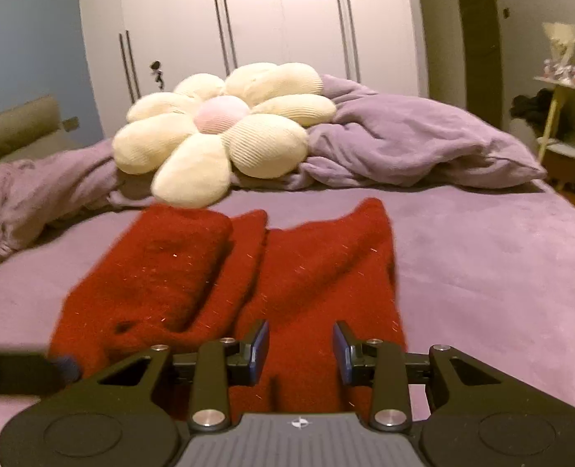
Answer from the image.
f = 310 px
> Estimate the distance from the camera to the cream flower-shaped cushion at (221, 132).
65.2 centimeters
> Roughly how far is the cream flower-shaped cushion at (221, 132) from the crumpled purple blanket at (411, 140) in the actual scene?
40.4 centimeters
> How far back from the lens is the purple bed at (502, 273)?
26.1 centimeters
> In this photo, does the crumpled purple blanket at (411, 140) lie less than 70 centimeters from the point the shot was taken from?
Yep
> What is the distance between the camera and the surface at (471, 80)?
280.3 centimeters
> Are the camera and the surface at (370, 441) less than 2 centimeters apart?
Nope
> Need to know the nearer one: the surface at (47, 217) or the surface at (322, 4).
The surface at (47, 217)
